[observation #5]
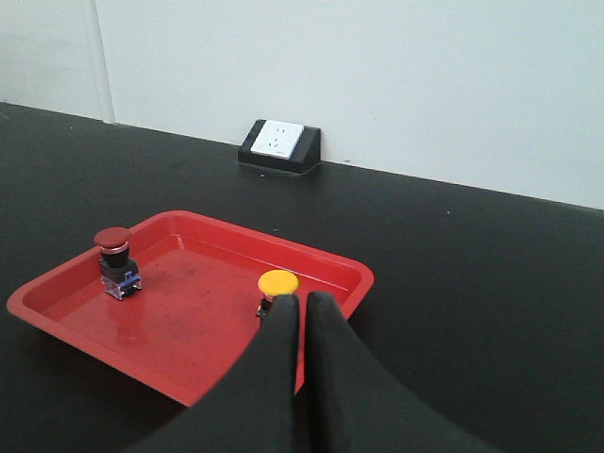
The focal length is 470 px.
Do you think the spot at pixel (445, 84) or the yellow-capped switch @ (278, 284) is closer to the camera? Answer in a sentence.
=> I'd say the yellow-capped switch @ (278, 284).
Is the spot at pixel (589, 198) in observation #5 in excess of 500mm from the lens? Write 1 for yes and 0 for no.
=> 1
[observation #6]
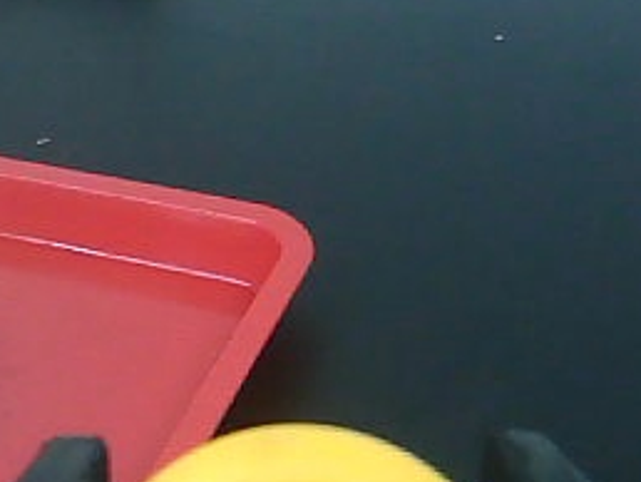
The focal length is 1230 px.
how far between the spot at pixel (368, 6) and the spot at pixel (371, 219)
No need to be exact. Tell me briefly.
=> About 243mm.
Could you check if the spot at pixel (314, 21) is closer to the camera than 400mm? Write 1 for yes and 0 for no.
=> 0
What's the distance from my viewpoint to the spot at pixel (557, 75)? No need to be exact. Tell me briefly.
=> Close to 718mm.
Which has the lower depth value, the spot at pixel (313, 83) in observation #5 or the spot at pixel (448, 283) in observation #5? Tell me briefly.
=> Looks like the spot at pixel (448, 283) in observation #5.
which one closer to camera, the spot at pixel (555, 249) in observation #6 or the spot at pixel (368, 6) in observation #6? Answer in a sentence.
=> It looks like the spot at pixel (555, 249) in observation #6 is nearer.
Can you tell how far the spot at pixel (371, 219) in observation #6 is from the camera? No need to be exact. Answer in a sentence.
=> I'd estimate 604mm.
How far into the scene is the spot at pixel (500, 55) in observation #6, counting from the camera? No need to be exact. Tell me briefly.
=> 740mm, roughly.
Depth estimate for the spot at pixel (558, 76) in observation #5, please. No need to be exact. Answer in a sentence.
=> It's roughly 729mm from the lens.
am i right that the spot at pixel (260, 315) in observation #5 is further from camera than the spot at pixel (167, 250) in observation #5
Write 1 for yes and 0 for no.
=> 0
